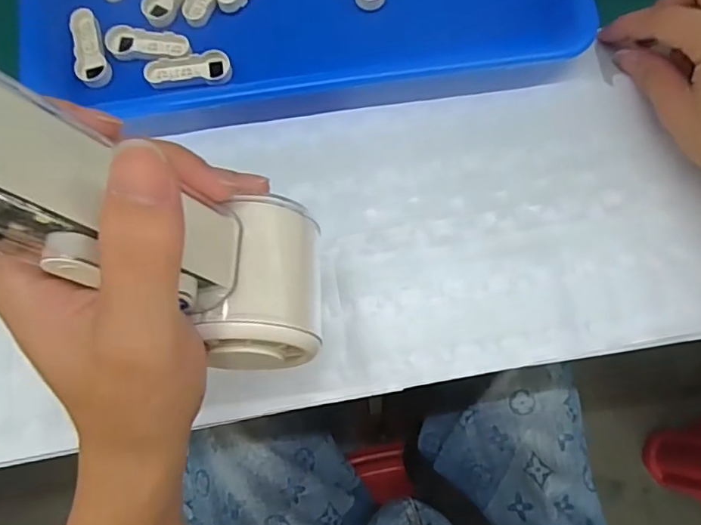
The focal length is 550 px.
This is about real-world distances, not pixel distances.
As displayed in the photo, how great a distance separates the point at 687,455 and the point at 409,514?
685 millimetres

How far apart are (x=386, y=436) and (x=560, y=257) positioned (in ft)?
1.82

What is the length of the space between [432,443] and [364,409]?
362 millimetres

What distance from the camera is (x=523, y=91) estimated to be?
13.41 inches

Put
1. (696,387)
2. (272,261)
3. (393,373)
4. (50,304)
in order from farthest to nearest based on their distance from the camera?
1. (696,387)
2. (393,373)
3. (272,261)
4. (50,304)

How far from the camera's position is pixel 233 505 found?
44.1cm

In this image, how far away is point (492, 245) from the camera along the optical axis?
317 millimetres

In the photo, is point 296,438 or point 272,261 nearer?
point 272,261

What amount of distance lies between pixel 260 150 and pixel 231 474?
0.27 m

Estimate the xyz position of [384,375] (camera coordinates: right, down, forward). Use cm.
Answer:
(1.9, 6.2, 30.0)

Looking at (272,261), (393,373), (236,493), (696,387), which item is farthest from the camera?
(696,387)

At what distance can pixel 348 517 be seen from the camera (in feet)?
1.55

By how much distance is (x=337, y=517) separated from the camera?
46.3 centimetres

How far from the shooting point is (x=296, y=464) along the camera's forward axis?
1.536ft

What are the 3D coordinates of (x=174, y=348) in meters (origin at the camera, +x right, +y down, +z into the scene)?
(-0.050, 0.025, 0.157)

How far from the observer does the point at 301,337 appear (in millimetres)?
203

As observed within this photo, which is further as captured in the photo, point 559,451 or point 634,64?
point 559,451

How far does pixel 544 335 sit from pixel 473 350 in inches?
1.63

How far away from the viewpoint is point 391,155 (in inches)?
12.96

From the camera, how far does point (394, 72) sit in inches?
14.20

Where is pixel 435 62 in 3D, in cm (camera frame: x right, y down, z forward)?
(5.6, -13.2, 35.9)

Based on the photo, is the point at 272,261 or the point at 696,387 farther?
the point at 696,387

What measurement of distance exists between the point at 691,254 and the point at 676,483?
808 millimetres
